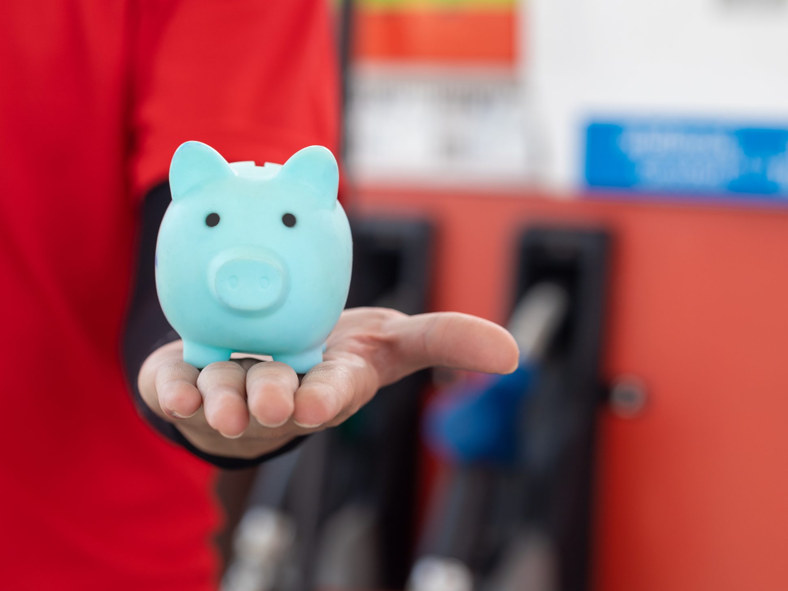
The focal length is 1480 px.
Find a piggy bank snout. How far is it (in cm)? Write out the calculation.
Pixel: (249, 282)
Opposite edges: (211, 280), (287, 286)
Size in pixels = √((287 - 211)² + (286 - 280)²) = 76 px
Physical size ≈ 2.9 cm
Depth = focal length · physical size / size in pixels = 1480 · 2.9 / 76 = 56.5 cm
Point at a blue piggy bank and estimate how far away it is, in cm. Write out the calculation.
Pixel: (254, 257)
Opposite edges: (248, 162), (258, 352)
Size in pixels = √((258 - 248)² + (352 - 162)²) = 190 px
Physical size ≈ 7.4 cm
Depth = focal length · physical size / size in pixels = 1480 · 7.4 / 190 = 57.6 cm
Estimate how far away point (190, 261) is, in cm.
57.2
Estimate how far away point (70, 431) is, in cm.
82.4
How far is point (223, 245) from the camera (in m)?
0.566
